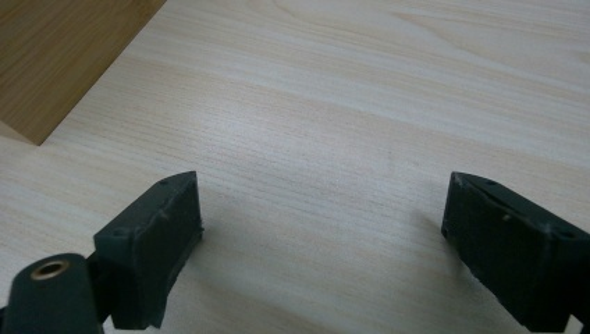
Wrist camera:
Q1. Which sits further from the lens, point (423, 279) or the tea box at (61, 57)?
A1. the tea box at (61, 57)

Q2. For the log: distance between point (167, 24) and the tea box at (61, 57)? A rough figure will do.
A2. 5 cm

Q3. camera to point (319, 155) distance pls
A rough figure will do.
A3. 12 cm

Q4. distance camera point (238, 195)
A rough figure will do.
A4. 11 cm

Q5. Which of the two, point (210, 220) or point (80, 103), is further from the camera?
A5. point (80, 103)

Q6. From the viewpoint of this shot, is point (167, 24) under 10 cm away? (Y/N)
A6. N

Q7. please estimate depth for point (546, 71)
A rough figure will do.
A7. 14 cm

